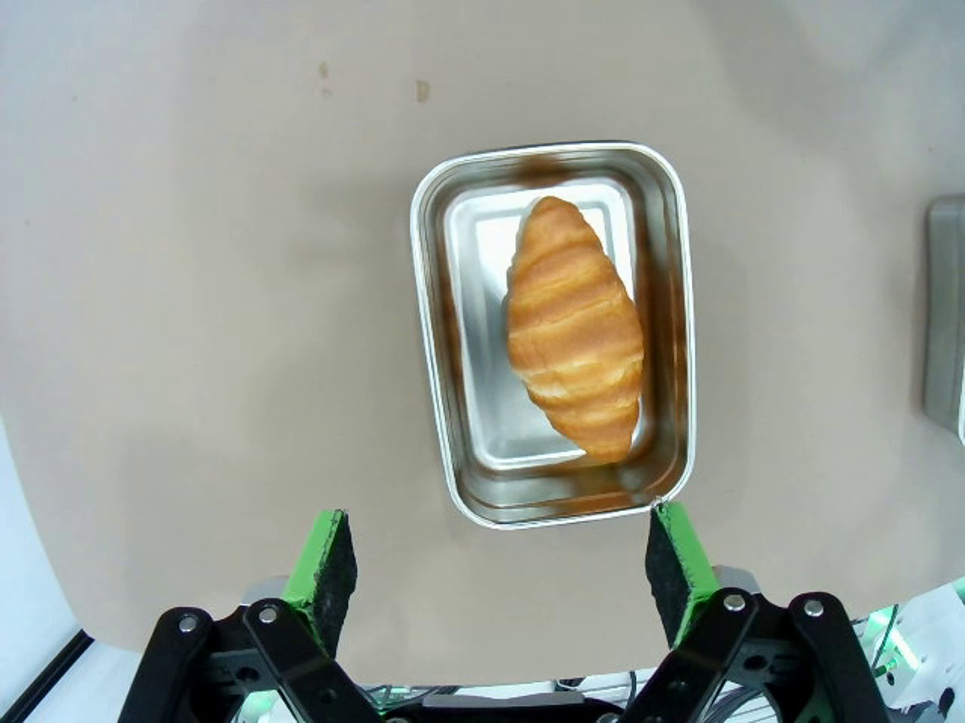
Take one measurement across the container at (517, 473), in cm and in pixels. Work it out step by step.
True size ≈ 12.7 cm
Opposite edges: (425, 347), (691, 319)
Size in the image = √((691 - 425)² + (347 - 319)²) = 267 px
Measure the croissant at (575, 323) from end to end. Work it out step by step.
True size ≈ 12.5 cm
Opposite edges: (575, 207), (575, 443)
Size in the image = 443 - 207 = 236 px
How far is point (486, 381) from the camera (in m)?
0.309
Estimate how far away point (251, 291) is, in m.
0.299
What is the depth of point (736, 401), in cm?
31.4
